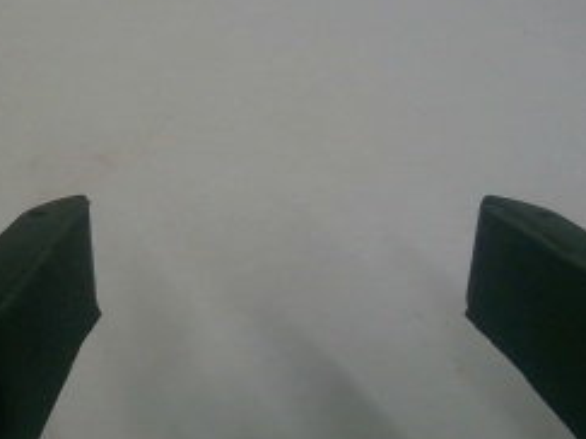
Is the gap between the camera and the point at 565,129 smaller than 11 centimetres? Return a boolean.
Answer:
false
Distance from the point at 565,129 to the point at 312,68 in cm? Round it. Spell it out.
Answer:
ten centimetres
Please tell me the depth of the point at 348,59 as seen from the camera. Give it in cm. Round it. Spell it out.
Answer:
twenty-two centimetres
the depth at the point at 346,22 in cm? Round it. Spell it out.
Answer:
twenty-four centimetres
Guess how far the point at 312,68 is from the lens. Give it in cm. Round it. Spell it out.
Answer:
twenty-two centimetres
i need the depth for the point at 312,83
Give it in cm. Round it. Spell it out.
Answer:
twenty-one centimetres
Checking: how far is the point at 565,124 from my camera right now in cm? Round it. Spell it out.
Answer:
twenty centimetres
Quick sanity check: the point at 230,285 more than 10 centimetres out from the camera? Return a boolean.
Answer:
true
